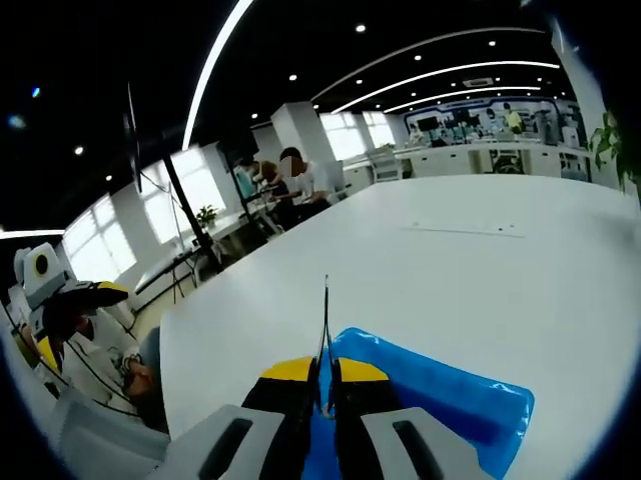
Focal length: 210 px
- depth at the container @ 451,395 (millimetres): 108
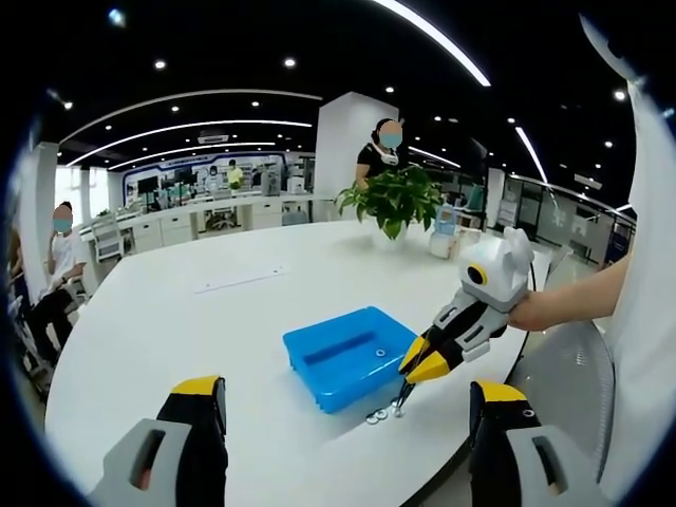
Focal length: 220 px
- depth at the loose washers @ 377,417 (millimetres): 232
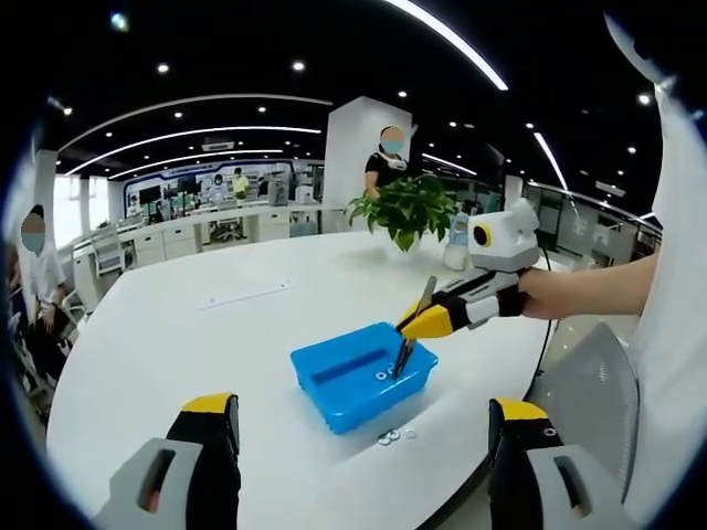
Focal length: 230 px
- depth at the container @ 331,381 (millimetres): 312
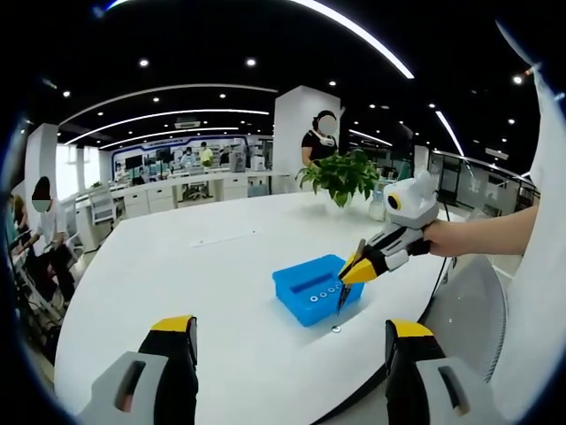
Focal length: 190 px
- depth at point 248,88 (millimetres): 3025
